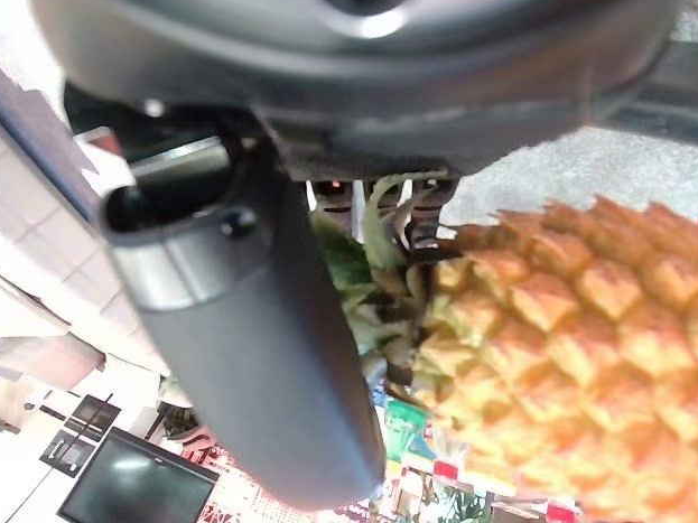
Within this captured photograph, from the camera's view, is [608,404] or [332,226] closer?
[608,404]

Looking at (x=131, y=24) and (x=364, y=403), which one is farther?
(x=364, y=403)

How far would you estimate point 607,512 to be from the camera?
0.085 meters

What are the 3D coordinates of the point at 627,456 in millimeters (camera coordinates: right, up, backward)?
(64, -45, -76)

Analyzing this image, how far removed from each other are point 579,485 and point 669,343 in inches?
1.62

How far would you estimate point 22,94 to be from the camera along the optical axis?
2.948ft

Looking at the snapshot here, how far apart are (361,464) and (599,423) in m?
0.057

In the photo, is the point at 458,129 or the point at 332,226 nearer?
the point at 458,129

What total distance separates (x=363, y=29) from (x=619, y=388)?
90 mm

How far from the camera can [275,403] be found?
0.060m

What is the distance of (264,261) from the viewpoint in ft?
0.170

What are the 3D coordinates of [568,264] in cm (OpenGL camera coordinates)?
(5.5, -0.1, -8.6)

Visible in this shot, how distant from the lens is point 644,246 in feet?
0.285

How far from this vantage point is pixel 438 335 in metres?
0.094

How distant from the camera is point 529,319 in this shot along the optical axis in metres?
0.083

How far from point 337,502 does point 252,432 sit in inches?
1.30

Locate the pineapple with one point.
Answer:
[552, 375]

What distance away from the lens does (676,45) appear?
0.628ft
